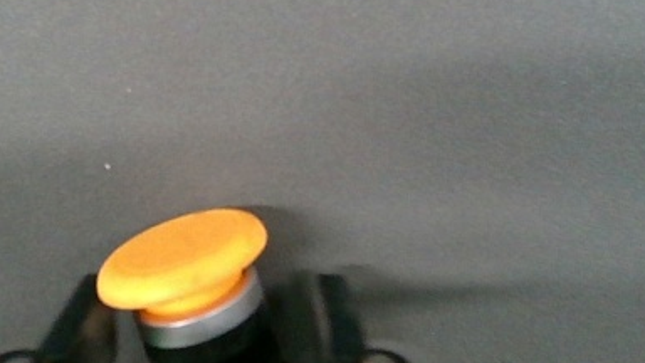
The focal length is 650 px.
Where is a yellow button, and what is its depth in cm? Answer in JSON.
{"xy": [183, 263], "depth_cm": 13.8}
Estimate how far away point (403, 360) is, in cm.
11.6
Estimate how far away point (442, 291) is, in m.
0.16
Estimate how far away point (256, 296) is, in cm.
14.3
